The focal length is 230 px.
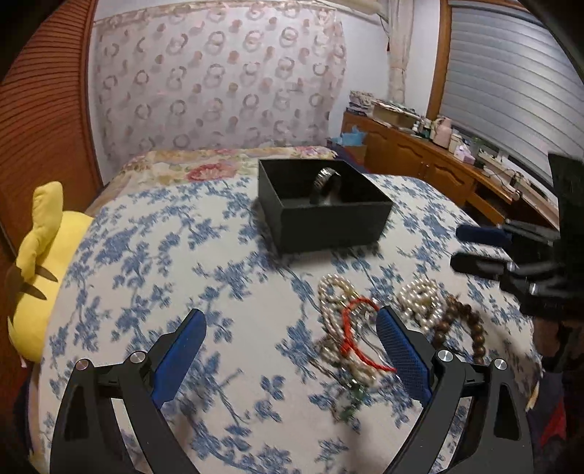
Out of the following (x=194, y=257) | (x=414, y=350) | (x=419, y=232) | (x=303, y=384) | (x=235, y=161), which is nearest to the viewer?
(x=414, y=350)

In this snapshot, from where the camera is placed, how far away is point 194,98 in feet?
4.834

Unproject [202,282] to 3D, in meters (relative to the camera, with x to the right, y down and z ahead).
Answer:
(-0.082, 0.031, 0.193)

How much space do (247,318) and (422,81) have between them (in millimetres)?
2348

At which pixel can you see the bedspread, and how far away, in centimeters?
(153,262), 20.2 centimeters

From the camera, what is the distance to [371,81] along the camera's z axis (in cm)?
179.2

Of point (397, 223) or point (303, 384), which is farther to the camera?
point (397, 223)

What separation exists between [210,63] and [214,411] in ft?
6.992

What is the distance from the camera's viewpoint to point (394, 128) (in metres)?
1.490

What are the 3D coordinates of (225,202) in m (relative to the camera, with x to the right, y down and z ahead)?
(-0.093, -0.064, 0.300)

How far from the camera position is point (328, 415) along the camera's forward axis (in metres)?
0.118

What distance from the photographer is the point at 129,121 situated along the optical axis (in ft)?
4.407

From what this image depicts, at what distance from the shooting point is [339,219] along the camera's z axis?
0.217 meters

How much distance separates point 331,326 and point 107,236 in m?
0.291

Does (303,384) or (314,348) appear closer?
(303,384)

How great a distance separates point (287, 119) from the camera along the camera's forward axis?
6.194ft

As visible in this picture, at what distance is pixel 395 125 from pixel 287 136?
103.3 centimetres

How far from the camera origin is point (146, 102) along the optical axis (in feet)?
4.293
